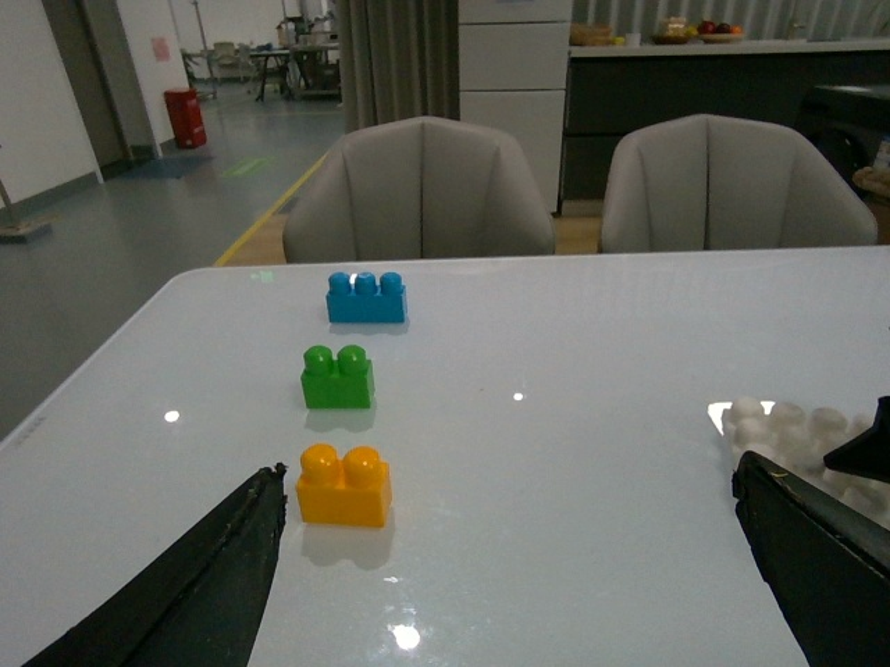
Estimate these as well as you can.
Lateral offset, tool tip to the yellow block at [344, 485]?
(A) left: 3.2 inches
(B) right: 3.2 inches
A
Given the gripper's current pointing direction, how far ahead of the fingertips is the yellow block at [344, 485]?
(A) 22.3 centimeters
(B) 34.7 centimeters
A
